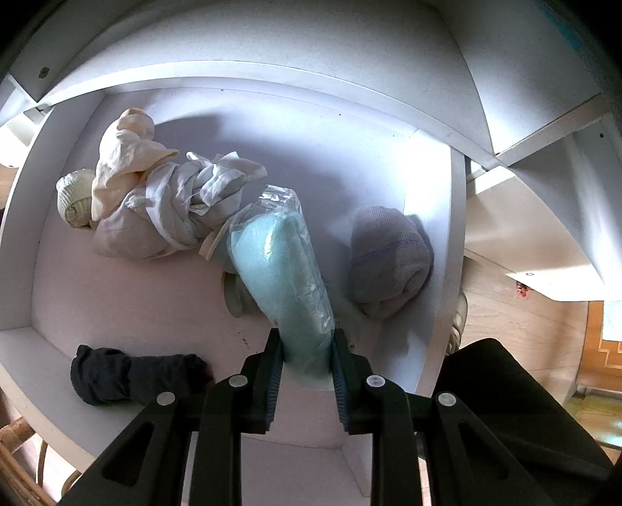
front-most of the spot at pixel (x=274, y=132), the bagged pale-blue cloth roll at pixel (x=281, y=272)	the bagged pale-blue cloth roll at pixel (x=281, y=272)
foreground pick, the spot at pixel (x=172, y=448) vs the spot at pixel (x=421, y=401)	the spot at pixel (x=172, y=448)
d(the spot at pixel (x=339, y=160), the spot at pixel (x=274, y=132))	6.8 centimetres
